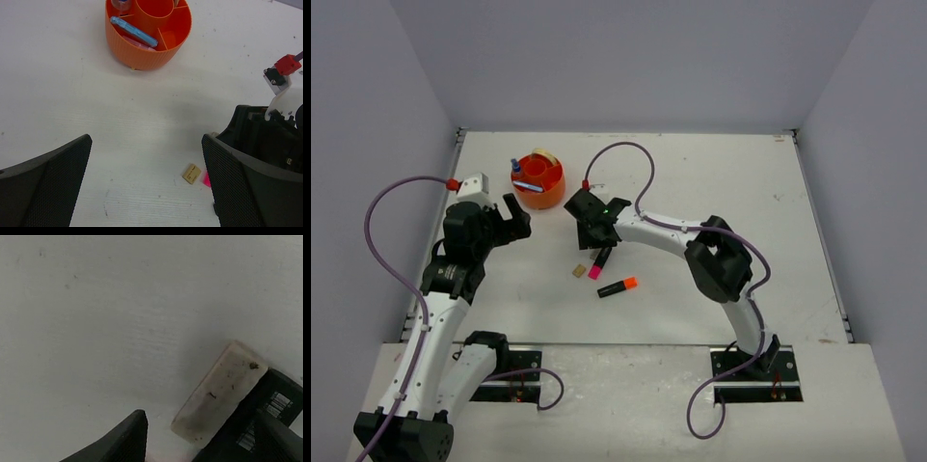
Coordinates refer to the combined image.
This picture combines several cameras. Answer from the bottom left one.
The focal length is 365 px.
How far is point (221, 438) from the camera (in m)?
0.18
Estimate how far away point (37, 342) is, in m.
0.18
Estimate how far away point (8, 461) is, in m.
0.21
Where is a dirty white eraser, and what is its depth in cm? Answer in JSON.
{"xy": [220, 391], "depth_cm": 16.9}
